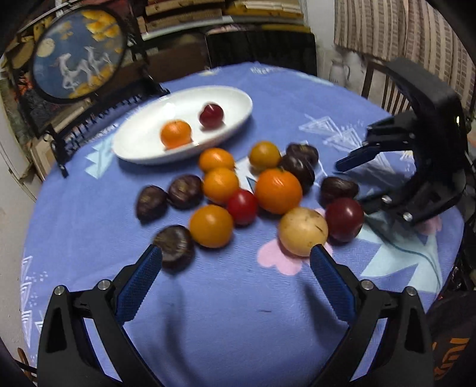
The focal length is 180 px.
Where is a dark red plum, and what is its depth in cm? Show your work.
Location: (211, 114)
Edge pixels: (199, 115), (223, 118)
Size in the image = √((223 − 199)² + (118 − 115)²) = 24 px
True size ≈ 3.6 cm
Depth = focal length × true size ÷ size in the image = 180 × 3.6 ÷ 24 = 27.0 cm
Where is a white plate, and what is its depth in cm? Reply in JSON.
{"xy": [139, 139], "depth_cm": 29.1}
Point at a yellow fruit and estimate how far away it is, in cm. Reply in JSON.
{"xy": [303, 231], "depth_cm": 12.8}
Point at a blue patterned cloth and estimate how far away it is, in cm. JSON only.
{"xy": [238, 312], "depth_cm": 11.9}
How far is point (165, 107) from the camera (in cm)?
35.4
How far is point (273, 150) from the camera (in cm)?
19.4
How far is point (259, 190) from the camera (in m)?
0.16
